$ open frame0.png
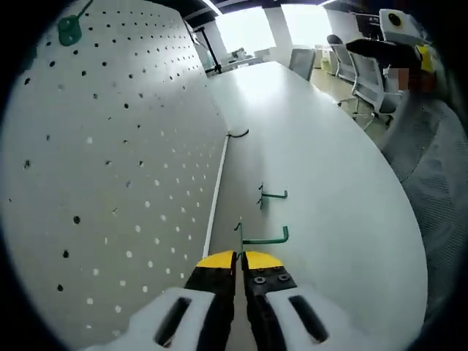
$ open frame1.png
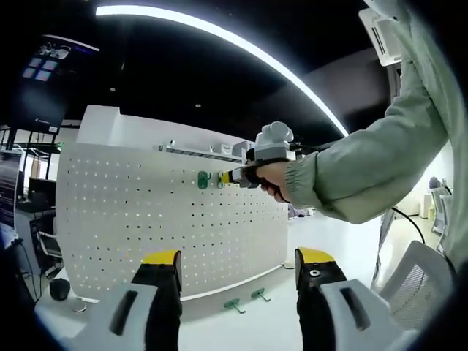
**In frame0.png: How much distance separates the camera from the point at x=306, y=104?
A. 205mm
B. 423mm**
B. 423mm

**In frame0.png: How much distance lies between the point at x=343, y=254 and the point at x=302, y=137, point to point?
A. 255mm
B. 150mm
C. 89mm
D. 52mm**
A. 255mm

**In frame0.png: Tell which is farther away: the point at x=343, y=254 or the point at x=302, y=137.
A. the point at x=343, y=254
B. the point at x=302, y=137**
B. the point at x=302, y=137

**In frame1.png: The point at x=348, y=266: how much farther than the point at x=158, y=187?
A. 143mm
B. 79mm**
B. 79mm

